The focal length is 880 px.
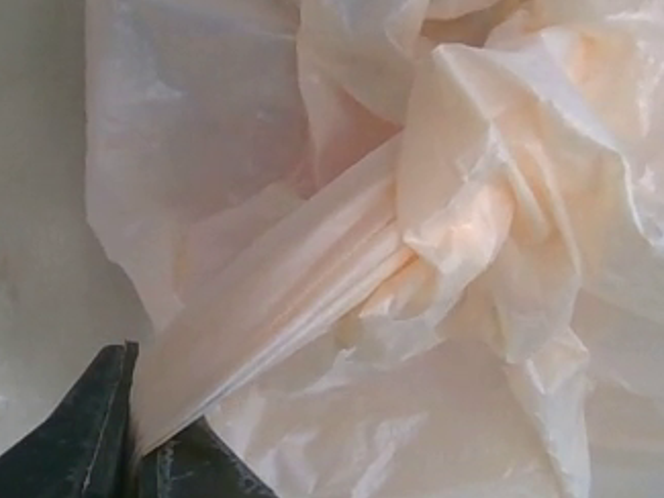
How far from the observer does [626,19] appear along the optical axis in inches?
5.42

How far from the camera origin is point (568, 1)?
0.137 metres

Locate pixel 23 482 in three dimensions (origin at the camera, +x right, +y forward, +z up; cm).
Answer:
(-3.1, 8.4, -2.3)

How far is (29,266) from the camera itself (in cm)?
27.8

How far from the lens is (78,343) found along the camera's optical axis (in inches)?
11.47

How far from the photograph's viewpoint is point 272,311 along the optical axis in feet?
0.381

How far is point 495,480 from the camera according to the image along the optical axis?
0.498 feet

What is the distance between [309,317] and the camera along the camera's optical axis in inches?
4.62

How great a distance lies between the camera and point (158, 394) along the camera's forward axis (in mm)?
113

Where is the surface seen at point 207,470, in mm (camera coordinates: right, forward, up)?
(-13, 91, -23)

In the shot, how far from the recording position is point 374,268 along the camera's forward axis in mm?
120

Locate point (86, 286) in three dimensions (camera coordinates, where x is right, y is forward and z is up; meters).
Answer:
(-0.084, 0.292, -0.013)
